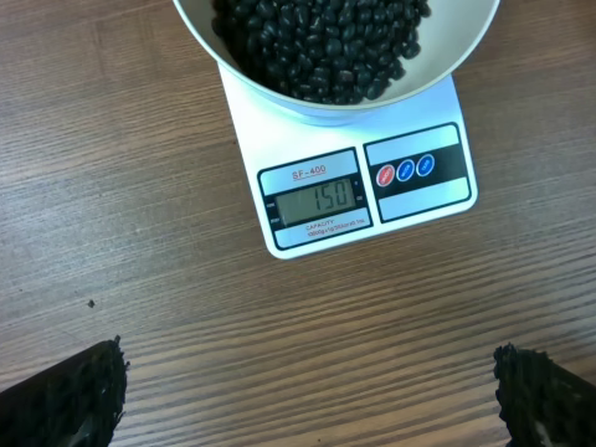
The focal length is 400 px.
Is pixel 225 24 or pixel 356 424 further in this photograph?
pixel 356 424

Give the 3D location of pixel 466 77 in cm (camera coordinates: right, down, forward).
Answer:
(12.6, -10.9, 29.3)

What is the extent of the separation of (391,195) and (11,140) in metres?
0.262

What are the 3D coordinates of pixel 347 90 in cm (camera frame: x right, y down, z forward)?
(3.0, -8.0, 24.0)

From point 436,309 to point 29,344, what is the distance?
28.5 centimetres

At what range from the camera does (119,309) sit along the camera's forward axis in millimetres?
284

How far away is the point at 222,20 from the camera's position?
0.773ft

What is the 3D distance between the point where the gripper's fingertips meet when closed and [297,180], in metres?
0.184

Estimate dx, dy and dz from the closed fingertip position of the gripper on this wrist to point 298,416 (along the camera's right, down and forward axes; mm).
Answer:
(-4, 104, 191)

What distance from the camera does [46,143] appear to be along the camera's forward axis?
285mm

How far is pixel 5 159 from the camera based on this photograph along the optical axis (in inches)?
11.18

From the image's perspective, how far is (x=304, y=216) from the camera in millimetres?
271

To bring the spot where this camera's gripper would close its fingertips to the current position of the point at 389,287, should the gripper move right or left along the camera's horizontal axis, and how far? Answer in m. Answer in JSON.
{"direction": "right", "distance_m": 0.062}

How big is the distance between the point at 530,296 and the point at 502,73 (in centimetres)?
16.9

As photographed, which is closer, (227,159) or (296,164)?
(296,164)

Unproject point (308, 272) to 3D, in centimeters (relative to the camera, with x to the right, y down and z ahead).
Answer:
(0.8, 3.5, 28.8)

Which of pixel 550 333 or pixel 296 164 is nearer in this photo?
pixel 296 164

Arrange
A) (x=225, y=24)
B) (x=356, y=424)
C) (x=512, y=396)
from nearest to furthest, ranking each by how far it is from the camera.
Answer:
(x=512, y=396) → (x=225, y=24) → (x=356, y=424)

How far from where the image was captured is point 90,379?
0.084 metres

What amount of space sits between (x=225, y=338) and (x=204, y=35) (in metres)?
0.193

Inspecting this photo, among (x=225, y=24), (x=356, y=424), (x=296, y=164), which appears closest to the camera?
(x=225, y=24)

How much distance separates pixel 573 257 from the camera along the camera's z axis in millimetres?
293

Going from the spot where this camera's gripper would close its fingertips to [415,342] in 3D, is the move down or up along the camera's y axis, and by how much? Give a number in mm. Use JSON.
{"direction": "down", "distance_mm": 53}

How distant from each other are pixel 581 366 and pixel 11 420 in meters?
0.355

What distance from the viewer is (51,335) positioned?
283 millimetres

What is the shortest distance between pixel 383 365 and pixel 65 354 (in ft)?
0.725

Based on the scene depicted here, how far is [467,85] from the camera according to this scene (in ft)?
0.961
